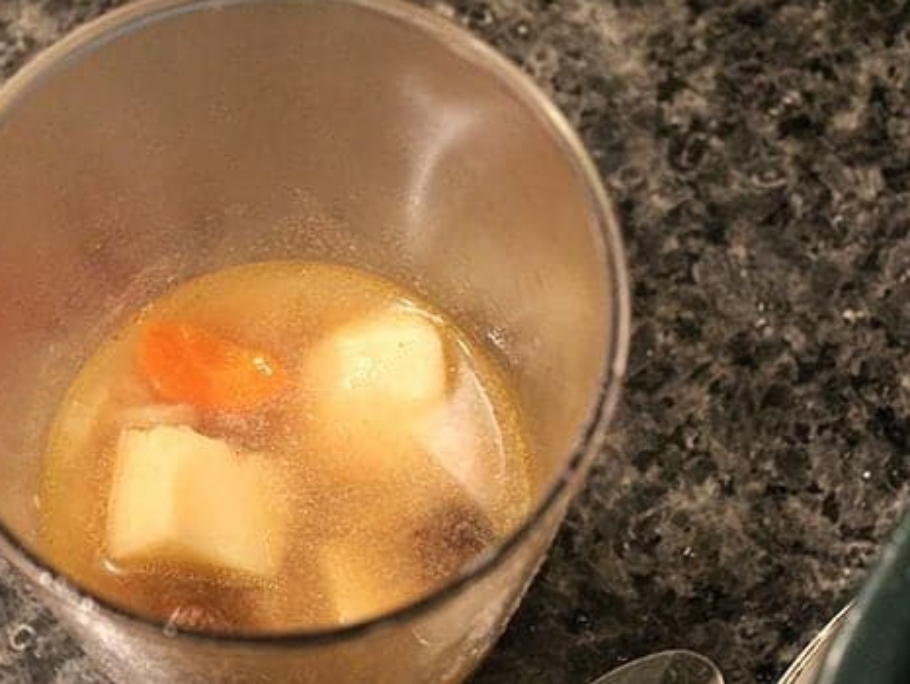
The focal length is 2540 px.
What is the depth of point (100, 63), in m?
0.310
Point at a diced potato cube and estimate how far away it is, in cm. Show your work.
Pixel: (194, 503)
Endpoints: (114, 479), (284, 530)
Size in the image = √((284 − 114)² + (530 − 479)²) = 177 px
Physical size ≈ 2.3 cm
Depth = focal length × physical size ÷ size in the image = 2540 × 2.3 ÷ 177 = 33.0 cm
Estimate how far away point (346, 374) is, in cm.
34.4
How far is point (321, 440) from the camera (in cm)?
33.9
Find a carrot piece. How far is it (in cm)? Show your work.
Pixel: (206, 368)
Endpoints: (139, 348), (280, 389)
Size in the image = √((280 − 139)² + (389 − 348)²) = 147 px
Physical size ≈ 2.0 cm
Depth = focal length × physical size ÷ size in the image = 2540 × 2.0 ÷ 147 = 34.6 cm
